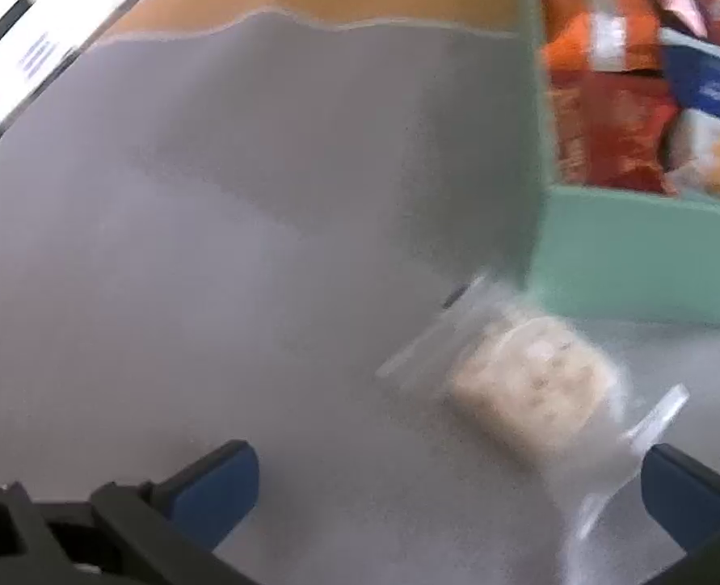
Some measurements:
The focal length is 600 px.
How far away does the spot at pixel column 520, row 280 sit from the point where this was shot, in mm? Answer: 179
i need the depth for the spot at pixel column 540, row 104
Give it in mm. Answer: 155
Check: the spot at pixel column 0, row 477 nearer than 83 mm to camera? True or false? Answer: false
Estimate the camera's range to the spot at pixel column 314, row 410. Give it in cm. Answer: 17.2
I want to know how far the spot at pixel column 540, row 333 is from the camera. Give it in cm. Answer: 16.2
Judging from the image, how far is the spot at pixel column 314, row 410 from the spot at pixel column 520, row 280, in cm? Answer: 7.3
